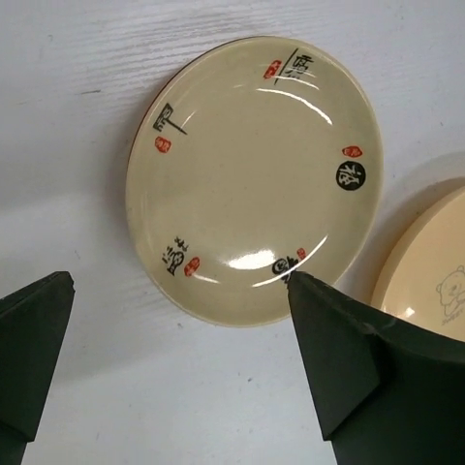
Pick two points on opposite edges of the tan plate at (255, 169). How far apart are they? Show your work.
Real span ≈ 14.7 cm
Edge pixels: (141, 258), (366, 99)
Span in the image = sqrt((366 - 141)^2 + (258 - 99)^2) = 276 px
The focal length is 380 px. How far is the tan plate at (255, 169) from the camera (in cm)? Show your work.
Depth = focal length * real span / span in the image = 380 * 14.7 / 276 = 20.2 cm
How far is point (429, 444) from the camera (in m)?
0.07
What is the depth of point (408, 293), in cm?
28.4
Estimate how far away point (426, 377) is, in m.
0.06
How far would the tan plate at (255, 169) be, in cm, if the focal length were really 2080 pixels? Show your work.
Depth = focal length * real span / span in the image = 2080 * 14.7 / 276 = 110.8 cm
